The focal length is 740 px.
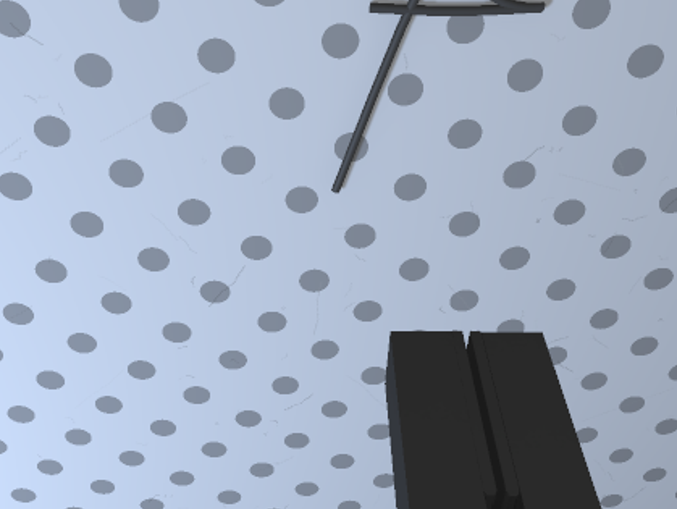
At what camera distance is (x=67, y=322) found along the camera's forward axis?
36.4 cm

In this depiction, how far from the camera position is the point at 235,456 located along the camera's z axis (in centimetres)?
44.0

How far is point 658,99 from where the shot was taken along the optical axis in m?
0.305

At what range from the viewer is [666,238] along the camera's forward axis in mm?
353

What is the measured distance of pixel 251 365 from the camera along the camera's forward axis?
39.2 centimetres

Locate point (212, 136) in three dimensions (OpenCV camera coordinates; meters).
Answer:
(-0.052, -0.049, 0.303)

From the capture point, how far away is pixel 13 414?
0.405 m

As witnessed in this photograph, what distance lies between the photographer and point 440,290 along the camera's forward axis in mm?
365

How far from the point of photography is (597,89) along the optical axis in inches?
11.80

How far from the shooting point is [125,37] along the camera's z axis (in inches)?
10.75

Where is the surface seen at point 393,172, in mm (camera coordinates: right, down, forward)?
(24, -36, 319)
